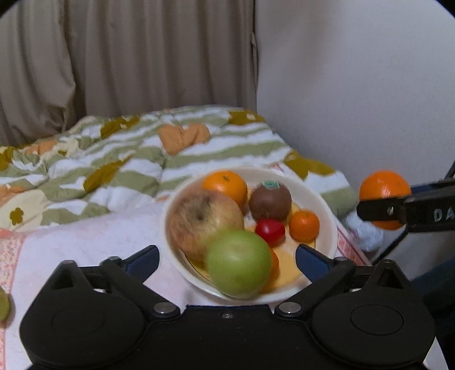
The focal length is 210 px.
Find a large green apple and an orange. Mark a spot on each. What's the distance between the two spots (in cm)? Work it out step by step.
Large green apple: pixel (239, 257), depth ~ 14.6 cm
Orange: pixel (228, 183), depth ~ 24.8 cm
Offset in the image plane ~ 6.0 cm
Depth offset = 24.8 - 14.6 = 10.2 cm
Straight-line distance = sqrt(offset in the image plane**2 + depth offset**2) = sqrt(6.0**2 + 10.2**2) = 11.8 cm
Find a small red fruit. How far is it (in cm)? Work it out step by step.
Pixel: (269, 229)
Edges: (259, 220), (282, 241)
Size in pixels = sqrt((282 - 259)**2 + (241 - 220)**2) = 31 px
True size ~ 3.6 cm
Distance from the camera = focal length * true size / size in pixels = 210 * 3.6 / 31 = 24.4 cm
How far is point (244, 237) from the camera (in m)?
0.15
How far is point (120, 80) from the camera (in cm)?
102.0
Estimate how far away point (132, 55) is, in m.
0.94
